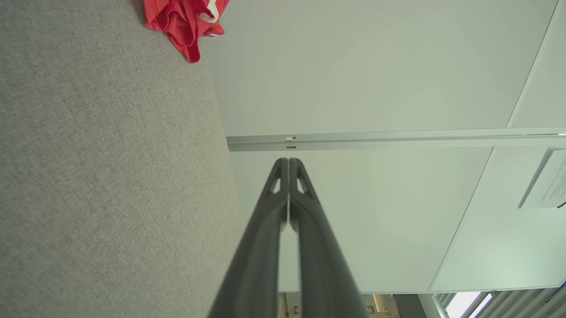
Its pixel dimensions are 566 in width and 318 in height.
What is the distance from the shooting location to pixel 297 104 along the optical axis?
72.1 centimetres

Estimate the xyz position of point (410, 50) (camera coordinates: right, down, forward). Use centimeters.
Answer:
(35.9, -30.6, 60.8)

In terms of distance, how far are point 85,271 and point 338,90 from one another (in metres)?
0.69

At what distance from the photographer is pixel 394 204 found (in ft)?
3.03

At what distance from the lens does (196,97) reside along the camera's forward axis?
31.6 cm

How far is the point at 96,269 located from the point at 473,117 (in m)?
0.96

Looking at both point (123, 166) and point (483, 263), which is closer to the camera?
point (123, 166)

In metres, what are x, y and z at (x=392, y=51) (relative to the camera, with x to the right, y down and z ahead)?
(0.312, -0.308, 0.616)

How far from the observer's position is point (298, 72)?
66.8 centimetres

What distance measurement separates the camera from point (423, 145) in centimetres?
76.9

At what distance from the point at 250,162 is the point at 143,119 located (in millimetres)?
653

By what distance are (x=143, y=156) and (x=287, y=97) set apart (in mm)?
561

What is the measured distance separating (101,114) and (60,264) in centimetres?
10.7

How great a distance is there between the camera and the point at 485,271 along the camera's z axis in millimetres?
1117

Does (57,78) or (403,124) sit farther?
(403,124)

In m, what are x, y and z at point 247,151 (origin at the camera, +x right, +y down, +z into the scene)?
(-0.134, -0.029, 0.836)

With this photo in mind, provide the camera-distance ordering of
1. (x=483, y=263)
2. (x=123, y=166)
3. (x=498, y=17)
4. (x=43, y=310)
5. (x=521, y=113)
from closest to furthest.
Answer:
(x=43, y=310)
(x=123, y=166)
(x=498, y=17)
(x=521, y=113)
(x=483, y=263)

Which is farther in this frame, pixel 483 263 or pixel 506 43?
pixel 483 263

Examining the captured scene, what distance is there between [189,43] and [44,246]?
0.24m

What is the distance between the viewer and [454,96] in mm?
671

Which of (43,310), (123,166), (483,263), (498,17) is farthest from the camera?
(483,263)

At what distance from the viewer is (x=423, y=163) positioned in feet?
2.67

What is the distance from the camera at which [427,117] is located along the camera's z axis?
715mm
